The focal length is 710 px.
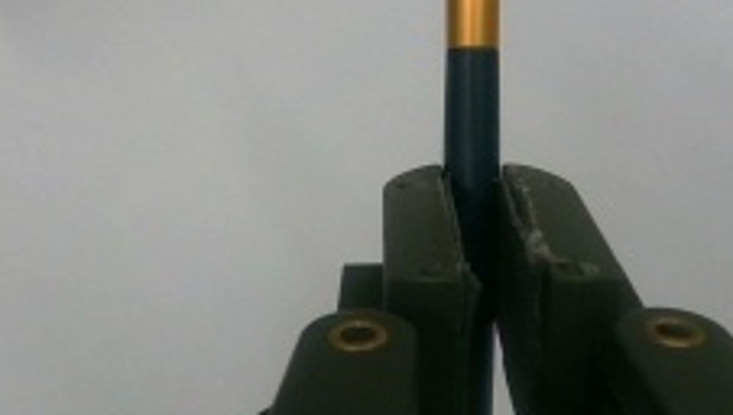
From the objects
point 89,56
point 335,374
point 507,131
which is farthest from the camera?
point 89,56

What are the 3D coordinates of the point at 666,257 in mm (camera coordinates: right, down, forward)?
(79, 13, 179)

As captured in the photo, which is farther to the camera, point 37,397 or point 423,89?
point 423,89

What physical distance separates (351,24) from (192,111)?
0.056 meters

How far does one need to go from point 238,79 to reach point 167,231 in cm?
5.2

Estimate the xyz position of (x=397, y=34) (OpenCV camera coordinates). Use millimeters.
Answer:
(10, -53, 220)

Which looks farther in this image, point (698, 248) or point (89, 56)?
point (89, 56)

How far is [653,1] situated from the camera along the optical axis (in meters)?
0.217

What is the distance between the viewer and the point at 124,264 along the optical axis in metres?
0.194

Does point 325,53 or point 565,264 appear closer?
point 565,264

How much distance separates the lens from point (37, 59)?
228 mm

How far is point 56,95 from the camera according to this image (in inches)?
8.71

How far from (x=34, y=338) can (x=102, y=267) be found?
25mm

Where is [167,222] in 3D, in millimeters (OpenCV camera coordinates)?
(-54, 4, 199)

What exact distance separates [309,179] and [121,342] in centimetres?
6.5

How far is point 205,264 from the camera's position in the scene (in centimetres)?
19.2

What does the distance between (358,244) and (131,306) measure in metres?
0.062

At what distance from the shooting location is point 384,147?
0.665ft

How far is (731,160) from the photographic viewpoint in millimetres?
190

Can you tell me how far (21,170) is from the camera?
0.692ft

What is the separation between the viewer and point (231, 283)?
0.189m

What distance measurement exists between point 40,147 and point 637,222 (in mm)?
171

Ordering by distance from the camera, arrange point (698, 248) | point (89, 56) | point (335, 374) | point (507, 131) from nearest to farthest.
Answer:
point (335, 374)
point (698, 248)
point (507, 131)
point (89, 56)
